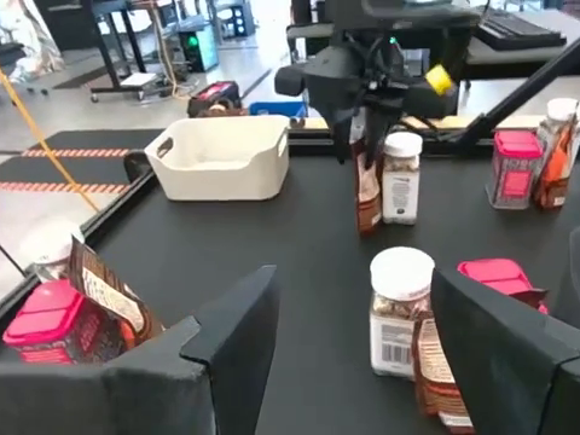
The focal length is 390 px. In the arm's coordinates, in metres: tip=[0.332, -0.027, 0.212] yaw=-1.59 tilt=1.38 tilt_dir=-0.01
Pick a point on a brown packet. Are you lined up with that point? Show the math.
Brown packet: pixel (96, 283)
Spot straight below the gripper: below the picture
Gap right in the picture ≈ -0.197 m
Gap up in the picture ≈ 0.157 m
Picture right, in the arm's axes = (cos(yaw), sin(yaw)) = (cos(-1.59), sin(-1.59)) = (-0.019, -1.000)
Picture up, in the arm's axes = (-sin(yaw), cos(yaw)) = (1.000, -0.019)
Move = gap right · picture right + gap up · picture up = -0.197 · (-0.019, -1.000) + 0.157 · (1.000, -0.019) = (0.161, 0.194) m
New position = tip + move = (0.332, -0.027) + (0.161, 0.194) = (0.493, 0.167) m
Length of the move = √(0.161² + 0.194²) = 0.252 m
Lined up (within 0.02 m)? 0.252 ≥ 0.02, so no
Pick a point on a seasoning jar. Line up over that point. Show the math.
Seasoning jar: pixel (402, 265)
Spot straight below the gripper: below the picture
Gap right in the picture ≈ 0.044 m
Gap up in the picture ≈ 0.141 m
Picture right, in the arm's axes = (cos(yaw), sin(yaw)) = (cos(-1.59), sin(-1.59)) = (-0.019, -1.000)
Picture up, in the arm's axes = (-sin(yaw), cos(yaw)) = (1.000, -0.019)
Move = gap right · picture right + gap up · picture up = 0.044 · (-0.019, -1.000) + 0.141 · (1.000, -0.019) = (0.140, -0.047) m
New position = tip + move = (0.332, -0.027) + (0.140, -0.047) = (0.472, -0.074) m
Length of the move = √(0.140² + (-0.047)²) = 0.148 m
Lined up before the move (within 0.02 m)? 0.148 ≥ 0.02, so no
